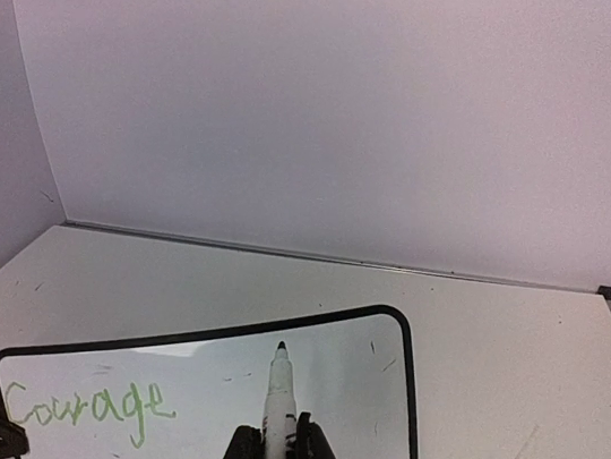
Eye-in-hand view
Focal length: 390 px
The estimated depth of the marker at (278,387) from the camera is 0.114 metres.
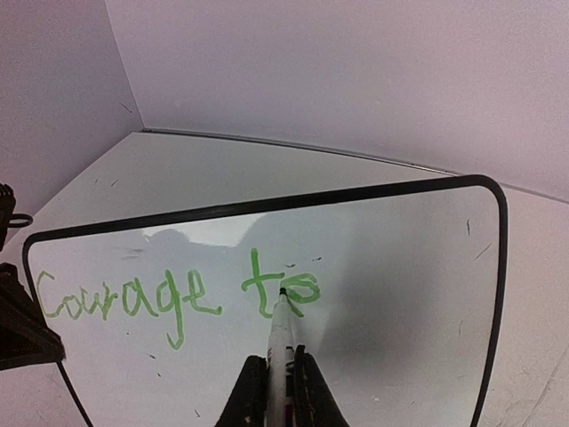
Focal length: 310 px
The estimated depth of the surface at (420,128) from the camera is 0.461 metres.
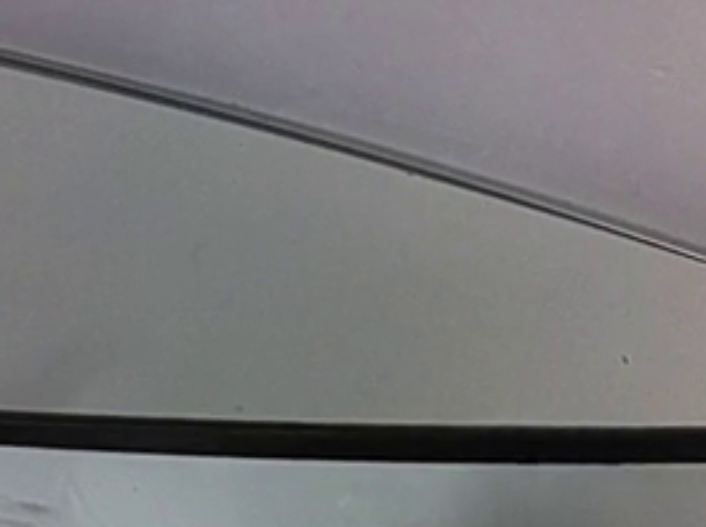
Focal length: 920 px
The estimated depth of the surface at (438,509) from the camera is 0.149 metres.
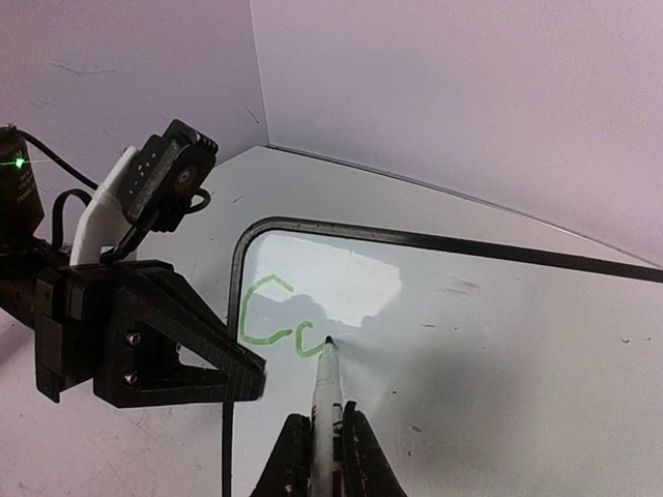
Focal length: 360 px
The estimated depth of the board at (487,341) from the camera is 0.130 metres.
